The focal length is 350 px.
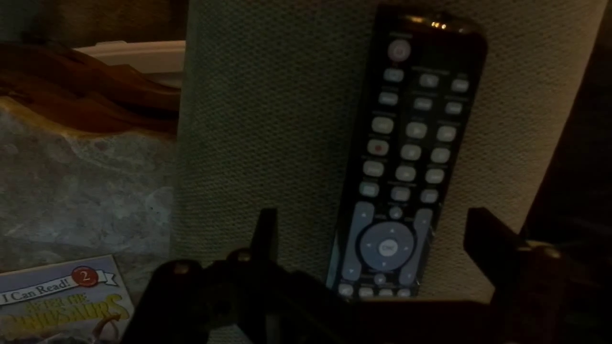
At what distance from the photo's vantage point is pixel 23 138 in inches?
12.45

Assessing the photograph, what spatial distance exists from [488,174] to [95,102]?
0.436 meters

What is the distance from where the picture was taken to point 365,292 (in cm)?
17.0

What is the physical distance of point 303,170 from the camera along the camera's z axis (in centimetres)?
18.4

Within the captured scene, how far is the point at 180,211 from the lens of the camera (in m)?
0.230

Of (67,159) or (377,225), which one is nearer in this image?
(377,225)

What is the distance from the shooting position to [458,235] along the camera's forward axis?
8.05 inches

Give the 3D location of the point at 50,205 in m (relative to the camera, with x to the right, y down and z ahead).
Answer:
(-0.249, 0.030, 0.339)

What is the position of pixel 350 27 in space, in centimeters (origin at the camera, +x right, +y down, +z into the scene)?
(2.0, -6.7, 16.1)

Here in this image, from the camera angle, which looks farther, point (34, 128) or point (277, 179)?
point (34, 128)

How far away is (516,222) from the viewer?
21.9 cm

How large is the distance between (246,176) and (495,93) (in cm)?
13.7

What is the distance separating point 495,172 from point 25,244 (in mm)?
425

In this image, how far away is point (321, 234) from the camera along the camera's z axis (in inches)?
7.60

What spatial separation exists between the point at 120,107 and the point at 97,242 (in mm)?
177

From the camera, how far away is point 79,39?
81.3 cm

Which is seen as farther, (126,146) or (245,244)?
(126,146)

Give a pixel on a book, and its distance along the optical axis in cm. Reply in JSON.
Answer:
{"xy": [62, 301], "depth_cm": 37.5}
